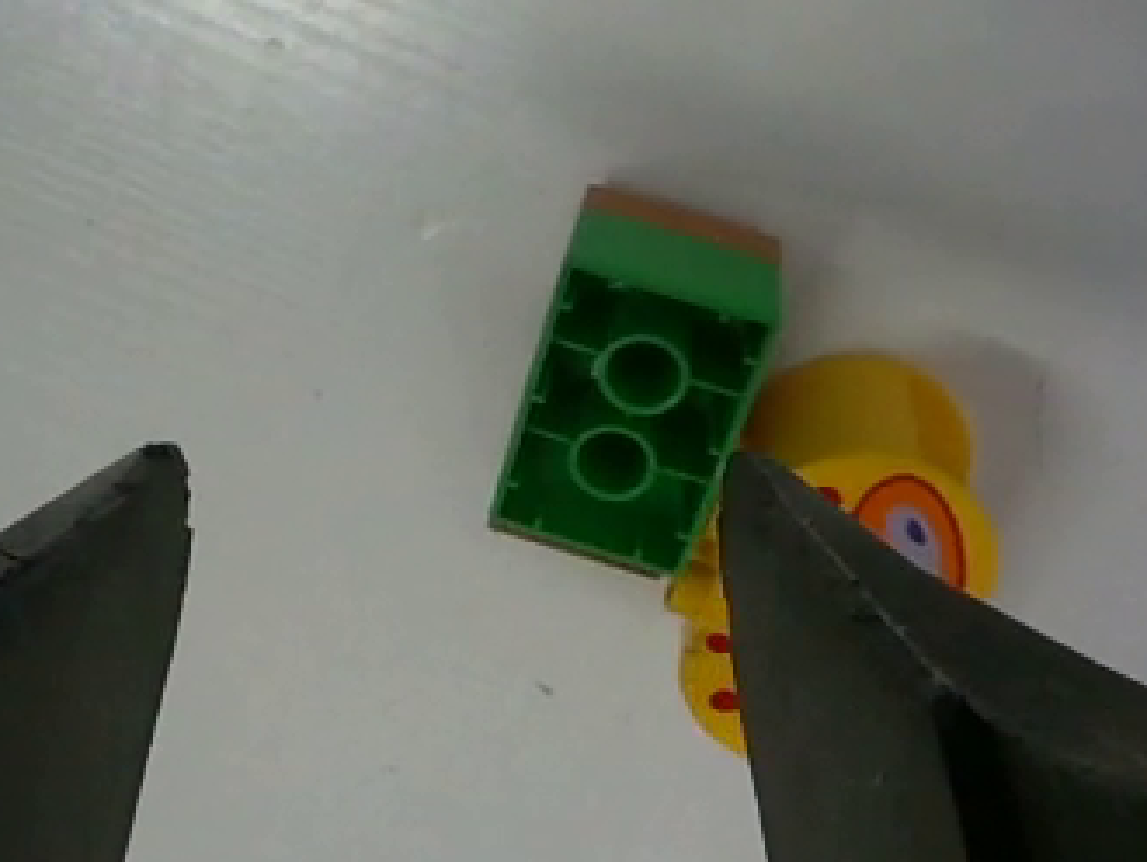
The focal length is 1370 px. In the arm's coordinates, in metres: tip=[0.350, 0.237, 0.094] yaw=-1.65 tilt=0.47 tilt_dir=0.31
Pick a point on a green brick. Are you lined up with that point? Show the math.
Green brick: at (637, 397)
Spot straight below the gripper: (559, 226)
Error right in the image ≈ 0.015 m
Error up in the image ≈ -0.016 m
Image right, in the arm's axes = (cos(yaw), sin(yaw)) = (cos(-1.65), sin(-1.65)) = (-0.079, -0.997)
Image up, in the arm's axes = (-sin(yaw), cos(yaw)) = (0.997, -0.079)
Move = error right × image right + error up × image up = 0.015 × (-0.079, -0.997) + (-0.016) × (0.997, -0.079) = (-0.017, -0.014) m
New position = tip + move = (0.350, 0.237) + (-0.017, -0.014) = (0.333, 0.223) m
Length of the move = √((-0.017)² + (-0.014)²) = 0.022 m
Lined up (within 0.02 m)? 0.022 ≥ 0.02, so no
